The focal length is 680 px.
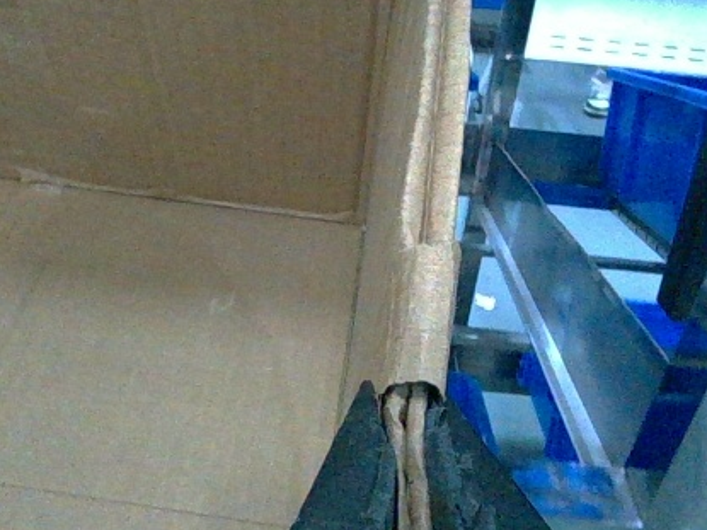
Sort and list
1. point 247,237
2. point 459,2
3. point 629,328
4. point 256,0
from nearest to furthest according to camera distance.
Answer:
point 459,2, point 256,0, point 247,237, point 629,328

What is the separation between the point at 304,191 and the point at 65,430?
0.144 m

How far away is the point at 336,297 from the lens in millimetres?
311

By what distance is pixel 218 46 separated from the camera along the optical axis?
10.06 inches

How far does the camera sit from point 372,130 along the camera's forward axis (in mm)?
273

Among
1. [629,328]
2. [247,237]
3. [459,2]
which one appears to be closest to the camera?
[459,2]

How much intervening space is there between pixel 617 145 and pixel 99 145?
786 mm

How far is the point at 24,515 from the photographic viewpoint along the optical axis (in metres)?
0.248

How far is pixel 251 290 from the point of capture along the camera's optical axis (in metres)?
0.311

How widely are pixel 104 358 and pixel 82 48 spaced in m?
0.127

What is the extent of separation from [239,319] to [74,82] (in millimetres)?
122

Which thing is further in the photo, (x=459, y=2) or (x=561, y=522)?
(x=561, y=522)

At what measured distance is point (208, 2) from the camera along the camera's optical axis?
0.239 metres

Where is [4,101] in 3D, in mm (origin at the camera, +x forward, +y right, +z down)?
(292, -153, -72)

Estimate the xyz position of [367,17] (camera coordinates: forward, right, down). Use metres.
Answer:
(0.236, 0.005, -0.087)

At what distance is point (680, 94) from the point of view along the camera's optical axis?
765 millimetres

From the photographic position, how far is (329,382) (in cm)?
28.7

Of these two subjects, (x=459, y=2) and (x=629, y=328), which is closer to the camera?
(x=459, y=2)

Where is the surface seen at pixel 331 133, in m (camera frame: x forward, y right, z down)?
(0.286, -0.009, -0.056)

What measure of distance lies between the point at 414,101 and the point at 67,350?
210 mm

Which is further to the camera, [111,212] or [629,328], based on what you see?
[629,328]

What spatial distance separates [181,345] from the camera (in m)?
0.293

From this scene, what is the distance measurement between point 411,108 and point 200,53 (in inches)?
5.57
